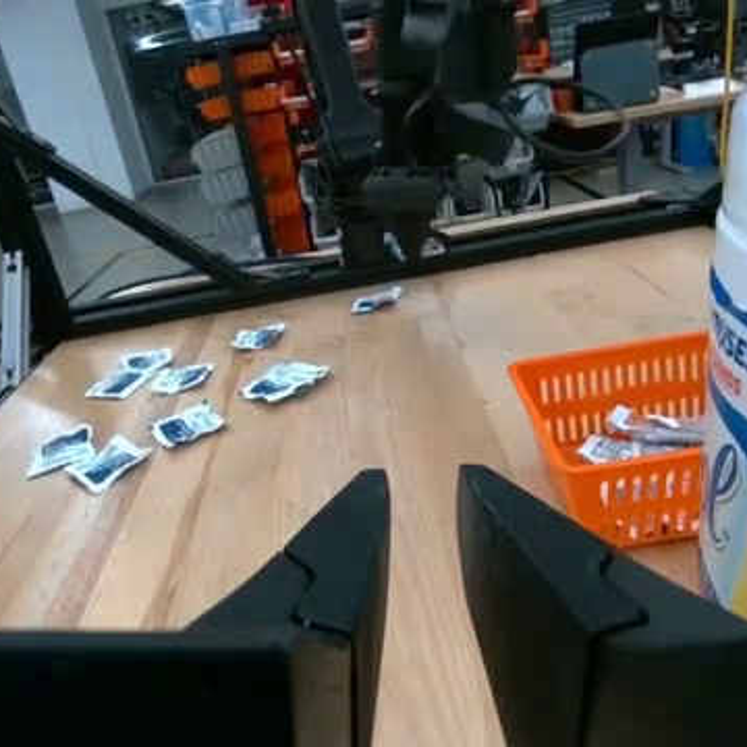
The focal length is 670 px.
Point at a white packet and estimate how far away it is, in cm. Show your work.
Pixel: (123, 455)
Opposite edges: (80, 483), (133, 447)
Size in pixels = √((133 - 80)² + (483 - 447)²) = 64 px
True size ≈ 4.4 cm
Distance = focal length × true size / size in pixels = 670 × 4.4 / 64 = 46.1 cm
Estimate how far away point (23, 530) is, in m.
0.422
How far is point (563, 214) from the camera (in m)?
0.792
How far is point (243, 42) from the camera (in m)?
2.852
